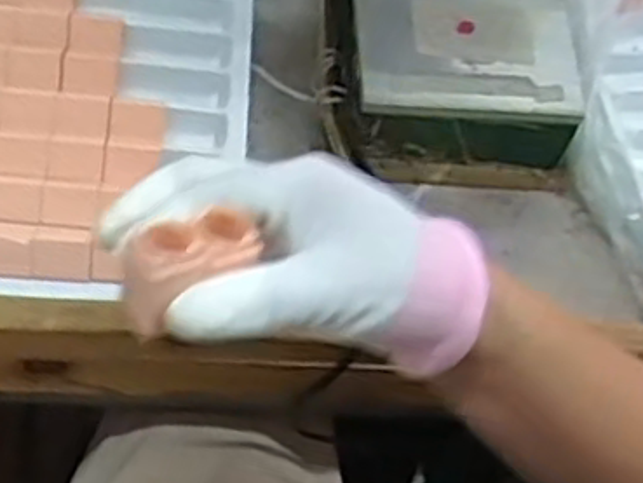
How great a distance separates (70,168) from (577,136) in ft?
0.92

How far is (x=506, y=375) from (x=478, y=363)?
12 mm

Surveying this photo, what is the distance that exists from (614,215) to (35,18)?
34.4 cm

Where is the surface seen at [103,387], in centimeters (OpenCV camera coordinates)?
(-12.0, 8.0, 53.6)

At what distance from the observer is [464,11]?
0.61 metres

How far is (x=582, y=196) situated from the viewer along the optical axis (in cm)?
61.0

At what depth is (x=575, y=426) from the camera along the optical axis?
16.15 inches

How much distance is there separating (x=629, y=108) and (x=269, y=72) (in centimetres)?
21.4

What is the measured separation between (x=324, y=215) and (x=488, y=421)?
115 mm

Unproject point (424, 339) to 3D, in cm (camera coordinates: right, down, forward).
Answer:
(3.7, 3.7, 38.1)

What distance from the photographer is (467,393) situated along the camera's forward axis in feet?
1.35

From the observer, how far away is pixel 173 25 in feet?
2.01

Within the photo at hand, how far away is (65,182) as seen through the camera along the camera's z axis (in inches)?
20.76

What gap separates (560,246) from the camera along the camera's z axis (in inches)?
23.43

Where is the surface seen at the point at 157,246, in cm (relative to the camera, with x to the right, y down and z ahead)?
(-5.7, 0.2, 34.1)

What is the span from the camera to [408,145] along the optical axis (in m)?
0.59

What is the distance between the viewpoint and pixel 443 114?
57.4 cm

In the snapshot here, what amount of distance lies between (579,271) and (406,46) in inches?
6.16
